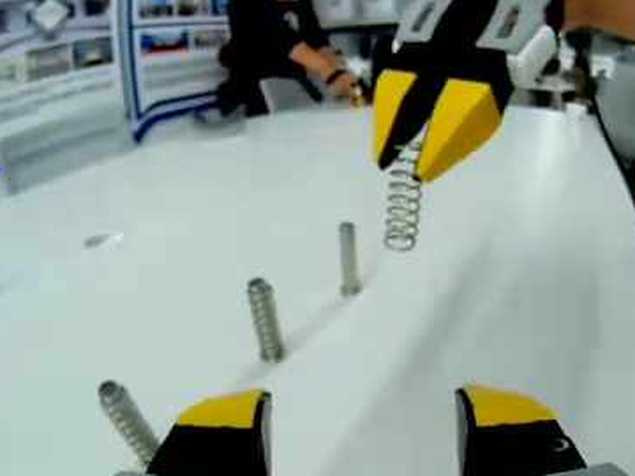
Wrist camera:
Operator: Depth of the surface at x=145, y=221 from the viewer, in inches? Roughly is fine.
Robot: about 19 in
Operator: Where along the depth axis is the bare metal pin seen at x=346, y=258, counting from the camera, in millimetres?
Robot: about 280 mm
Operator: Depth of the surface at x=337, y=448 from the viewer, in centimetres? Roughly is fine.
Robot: about 17 cm
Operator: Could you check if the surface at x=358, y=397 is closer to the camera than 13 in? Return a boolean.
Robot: true
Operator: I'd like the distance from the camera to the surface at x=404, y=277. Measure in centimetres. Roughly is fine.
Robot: about 31 cm
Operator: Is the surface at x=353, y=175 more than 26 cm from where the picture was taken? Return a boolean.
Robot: true
